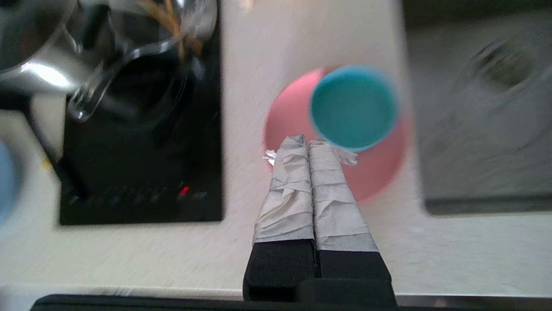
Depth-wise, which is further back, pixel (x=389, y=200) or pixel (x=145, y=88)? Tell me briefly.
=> Pixel (x=145, y=88).
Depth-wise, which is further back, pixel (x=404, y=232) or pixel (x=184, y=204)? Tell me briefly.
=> Pixel (x=184, y=204).
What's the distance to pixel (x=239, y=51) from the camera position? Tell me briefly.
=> Around 45 centimetres.
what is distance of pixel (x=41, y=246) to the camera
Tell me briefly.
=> Approximately 48 centimetres.
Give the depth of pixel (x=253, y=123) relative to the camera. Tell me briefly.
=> Roughly 43 centimetres.
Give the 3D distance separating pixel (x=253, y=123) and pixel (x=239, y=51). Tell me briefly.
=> Approximately 12 centimetres.
